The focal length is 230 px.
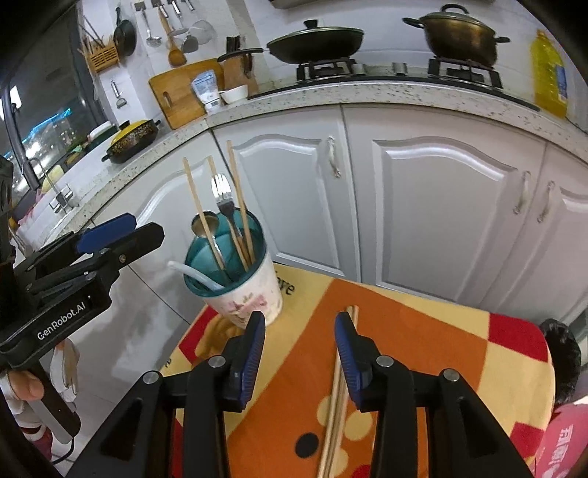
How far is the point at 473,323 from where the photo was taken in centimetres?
23.7

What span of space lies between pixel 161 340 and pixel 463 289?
39.92 inches

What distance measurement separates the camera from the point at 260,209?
824mm

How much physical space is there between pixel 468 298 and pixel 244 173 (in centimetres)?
84.6

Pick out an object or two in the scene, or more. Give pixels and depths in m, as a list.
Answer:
- desk (422,331): 0.260 m
- steel fork (222,195): 0.277 m
- white spoon (191,272): 0.268 m
- metal spoon (198,227): 0.293 m
- utensil cup (242,286): 0.247 m

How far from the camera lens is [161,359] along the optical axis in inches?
26.36

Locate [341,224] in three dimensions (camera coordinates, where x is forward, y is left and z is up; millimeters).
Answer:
(658, -133, 110)

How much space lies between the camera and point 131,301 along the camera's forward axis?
543mm

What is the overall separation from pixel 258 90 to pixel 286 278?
3.067ft

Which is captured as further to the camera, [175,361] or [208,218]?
[175,361]

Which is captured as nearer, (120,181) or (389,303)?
(389,303)

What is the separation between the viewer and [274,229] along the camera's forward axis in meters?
0.874

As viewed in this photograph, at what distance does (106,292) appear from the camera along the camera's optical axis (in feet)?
0.269

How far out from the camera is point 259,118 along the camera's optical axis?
1.657 ft

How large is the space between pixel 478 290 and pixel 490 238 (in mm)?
206

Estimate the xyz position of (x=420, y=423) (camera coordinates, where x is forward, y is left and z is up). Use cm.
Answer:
(18.2, -14.3, -18.7)

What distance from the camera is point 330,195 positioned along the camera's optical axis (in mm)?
598

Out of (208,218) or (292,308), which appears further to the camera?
(292,308)
